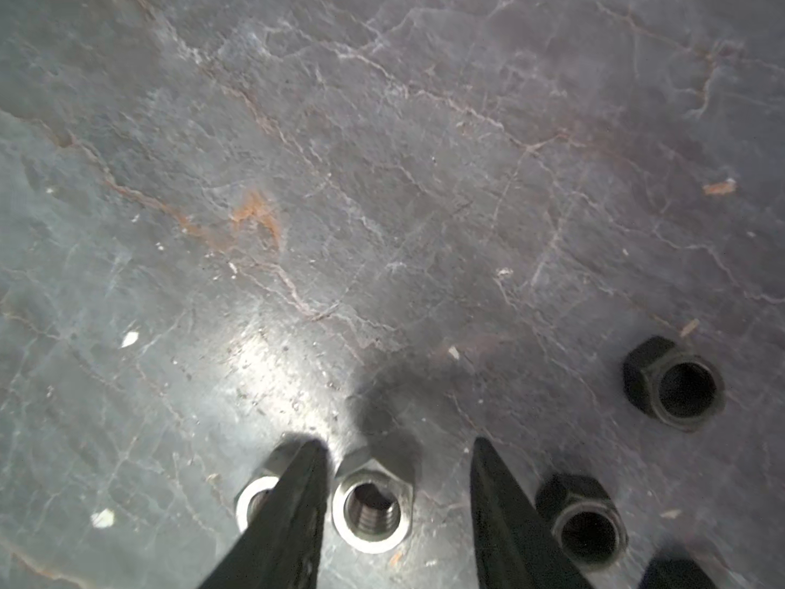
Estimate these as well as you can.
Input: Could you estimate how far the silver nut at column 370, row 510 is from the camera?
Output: About 11 centimetres
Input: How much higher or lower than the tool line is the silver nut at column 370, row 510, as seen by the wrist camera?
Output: Down by 3 centimetres
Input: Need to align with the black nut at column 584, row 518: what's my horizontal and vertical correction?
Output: Right by 5 centimetres, then down by 2 centimetres
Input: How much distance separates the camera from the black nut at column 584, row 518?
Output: About 11 centimetres
